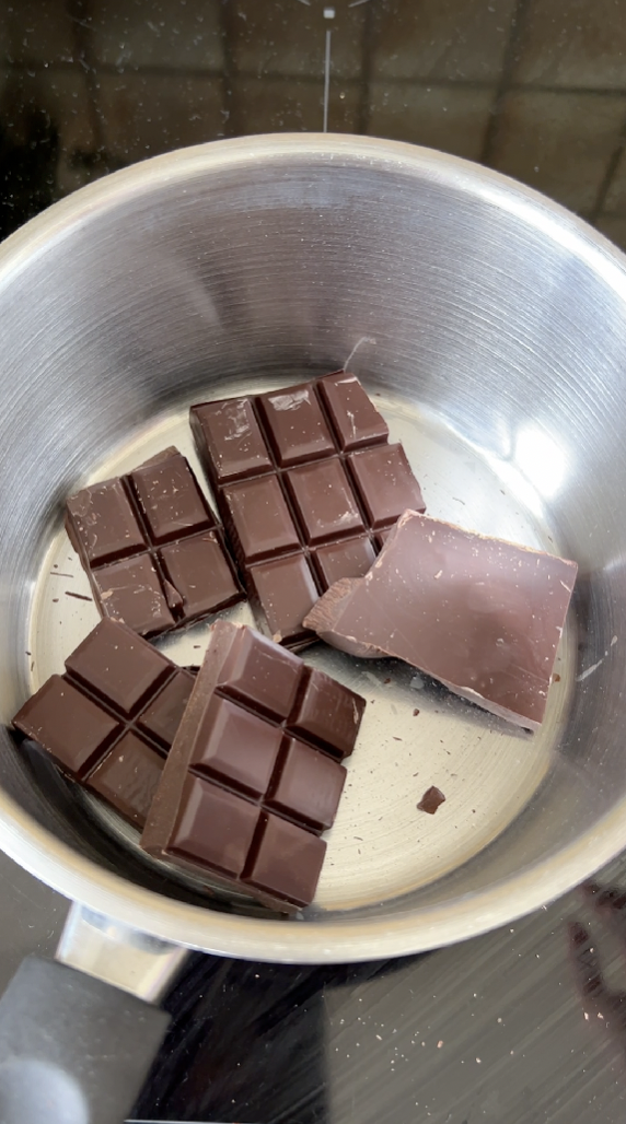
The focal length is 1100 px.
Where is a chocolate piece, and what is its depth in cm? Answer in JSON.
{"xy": [255, 771], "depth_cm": 29.2}
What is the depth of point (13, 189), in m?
0.350
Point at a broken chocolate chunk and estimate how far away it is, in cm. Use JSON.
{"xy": [458, 612], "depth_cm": 31.5}
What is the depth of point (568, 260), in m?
0.307
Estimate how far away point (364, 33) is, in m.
0.371
